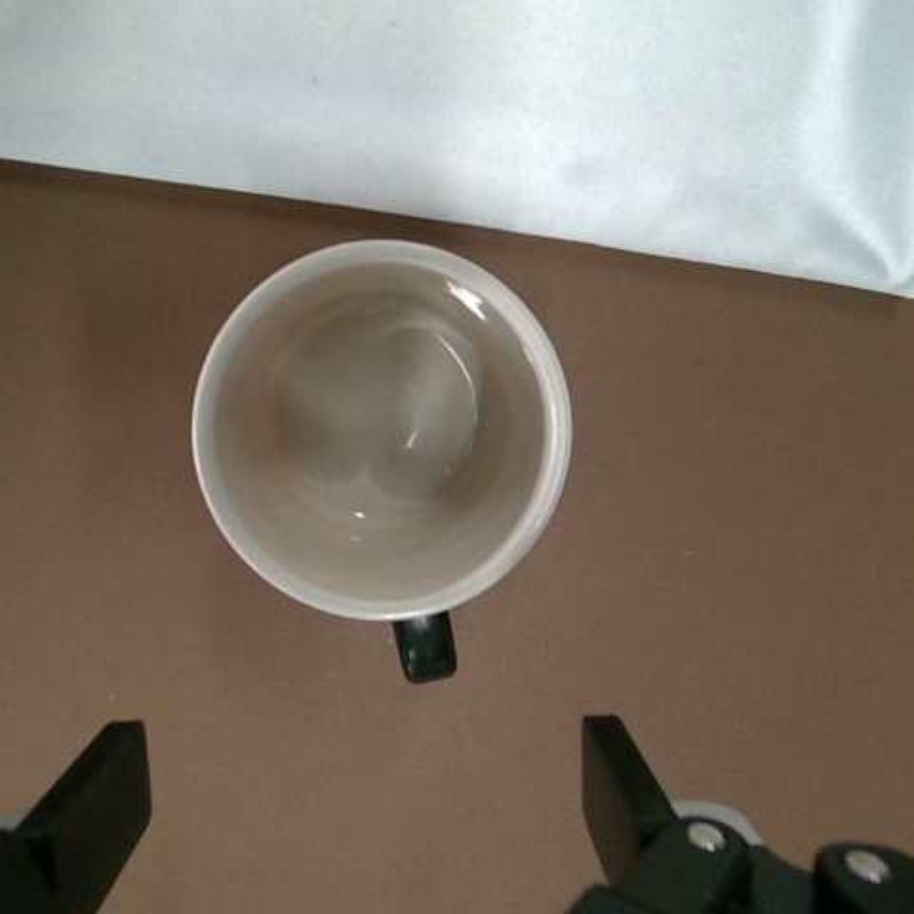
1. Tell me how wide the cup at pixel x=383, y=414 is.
about 9.7 cm
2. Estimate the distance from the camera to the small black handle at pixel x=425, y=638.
about 21.2 cm
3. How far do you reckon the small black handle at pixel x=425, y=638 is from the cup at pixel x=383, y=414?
about 9.2 cm
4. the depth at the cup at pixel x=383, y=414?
about 27.1 cm
